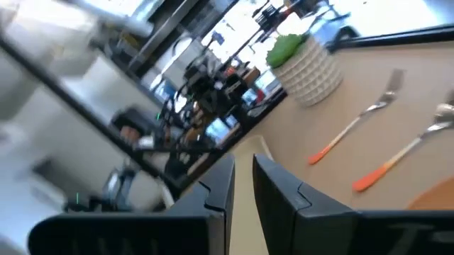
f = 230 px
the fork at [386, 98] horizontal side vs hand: right
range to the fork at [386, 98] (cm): 38.7
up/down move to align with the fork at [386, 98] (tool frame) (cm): 3.4 down
